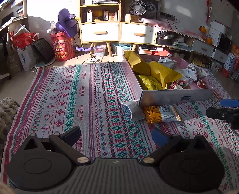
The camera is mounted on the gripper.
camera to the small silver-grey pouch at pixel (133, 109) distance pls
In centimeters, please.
21.3 centimeters
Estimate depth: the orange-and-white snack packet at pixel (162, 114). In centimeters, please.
21.0 centimeters
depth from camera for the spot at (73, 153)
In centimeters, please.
6.6 centimeters
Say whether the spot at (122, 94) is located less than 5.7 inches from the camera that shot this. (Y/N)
N
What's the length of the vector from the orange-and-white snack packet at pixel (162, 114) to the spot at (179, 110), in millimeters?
62 millimeters
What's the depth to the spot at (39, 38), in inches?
38.5 inches
